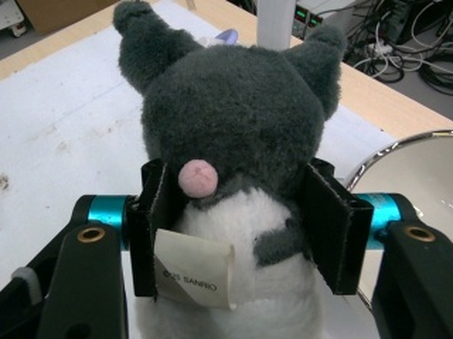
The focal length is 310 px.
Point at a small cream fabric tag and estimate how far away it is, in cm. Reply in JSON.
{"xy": [193, 259], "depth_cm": 6.9}
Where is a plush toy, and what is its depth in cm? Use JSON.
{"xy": [241, 103], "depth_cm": 7.3}
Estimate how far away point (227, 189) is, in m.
0.075
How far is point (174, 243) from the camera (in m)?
0.071
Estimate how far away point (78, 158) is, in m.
0.329
